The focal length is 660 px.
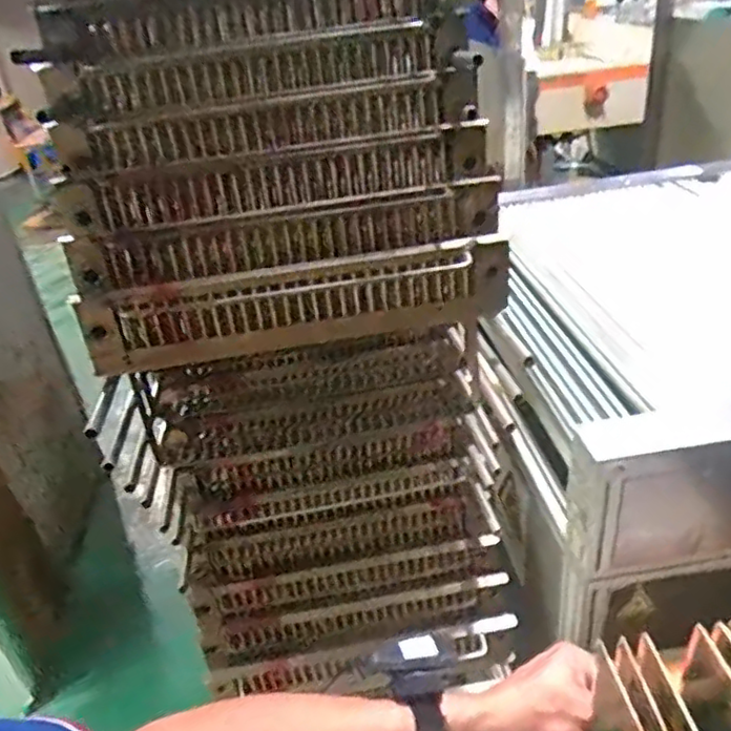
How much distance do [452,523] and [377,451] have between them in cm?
15.1

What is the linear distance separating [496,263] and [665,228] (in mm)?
940

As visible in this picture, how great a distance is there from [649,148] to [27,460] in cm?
206.3

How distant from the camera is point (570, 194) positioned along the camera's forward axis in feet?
4.739

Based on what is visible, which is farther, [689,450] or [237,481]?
[237,481]

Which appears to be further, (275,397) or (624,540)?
(275,397)

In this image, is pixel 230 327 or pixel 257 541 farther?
pixel 257 541

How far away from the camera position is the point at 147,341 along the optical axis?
64.7cm

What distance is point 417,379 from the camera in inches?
35.07

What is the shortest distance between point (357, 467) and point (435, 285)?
0.327 m

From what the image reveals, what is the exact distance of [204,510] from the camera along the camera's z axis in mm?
867

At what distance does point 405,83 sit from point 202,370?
0.430m

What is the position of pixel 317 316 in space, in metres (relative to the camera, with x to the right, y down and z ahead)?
(-0.048, -0.049, 0.665)

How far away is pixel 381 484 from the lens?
0.903 m

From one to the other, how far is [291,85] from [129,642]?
1.838 m

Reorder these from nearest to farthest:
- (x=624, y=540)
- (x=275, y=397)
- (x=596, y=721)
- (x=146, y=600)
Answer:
(x=596, y=721)
(x=624, y=540)
(x=275, y=397)
(x=146, y=600)

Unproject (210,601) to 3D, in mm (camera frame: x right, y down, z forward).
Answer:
(-202, 308, 866)

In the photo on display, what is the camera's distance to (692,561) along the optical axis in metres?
0.794

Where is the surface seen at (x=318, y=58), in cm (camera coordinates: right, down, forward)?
(-4.7, -30.9, 66.7)

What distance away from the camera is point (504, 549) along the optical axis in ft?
3.501

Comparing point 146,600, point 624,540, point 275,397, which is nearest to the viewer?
point 624,540

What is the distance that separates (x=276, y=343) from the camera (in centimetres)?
66.6

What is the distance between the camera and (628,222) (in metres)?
1.430
